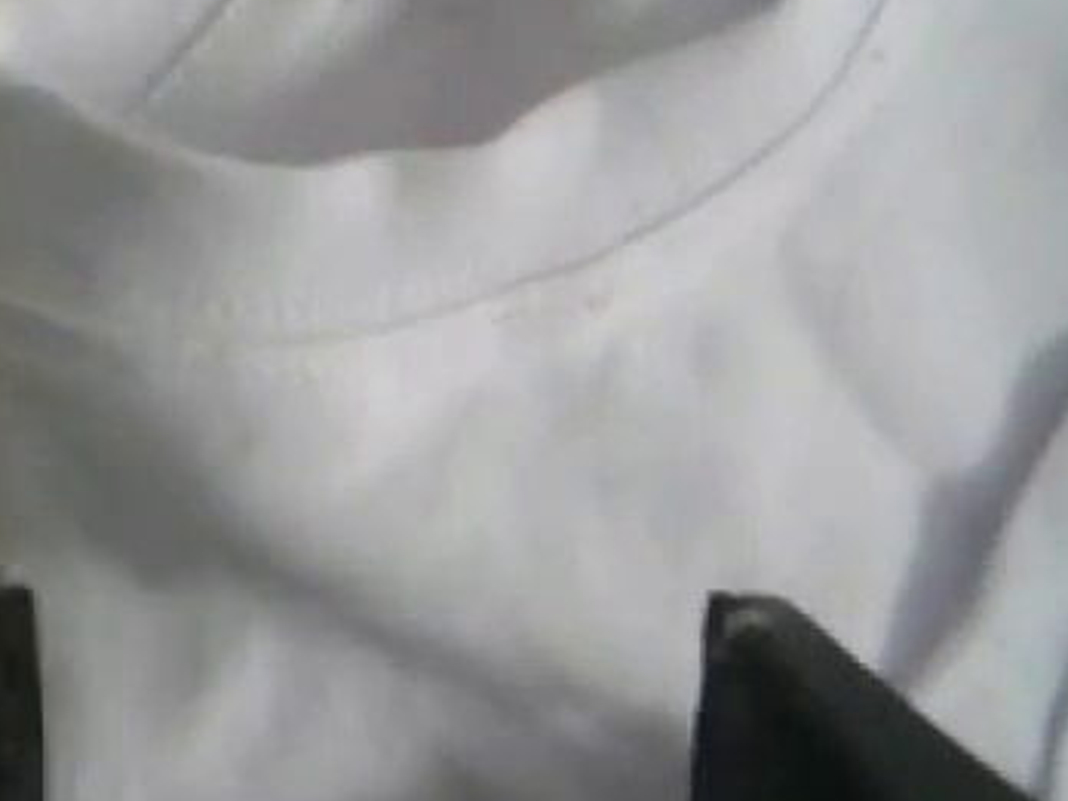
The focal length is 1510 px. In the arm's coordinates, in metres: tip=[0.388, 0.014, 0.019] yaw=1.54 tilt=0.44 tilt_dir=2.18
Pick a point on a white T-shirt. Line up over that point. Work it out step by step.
White T-shirt: at (590, 130)
Spot straight below the gripper: (250, 577)
Gap right in the image ≈ 0.036 m
Gap up in the image ≈ 0.046 m
Image right, in the arm's axes = (cos(yaw), sin(yaw)) = (cos(1.54), sin(1.54)) = (0.031, 1.000)
Image up, in the arm's axes = (-sin(yaw), cos(yaw)) = (-1.000, 0.031)
Move = gap right · image right + gap up · image up = 0.036 · (0.031, 1.000) + 0.046 · (-1.000, 0.031) = (-0.045, 0.037) m
New position = tip + move = (0.388, 0.014) + (-0.045, 0.037) = (0.343, 0.051) m
Length of the move = √((-0.045)² + 0.037²) = 0.058 m
Lined up already (within 0.02 m)? 0.058 ≥ 0.02, so no
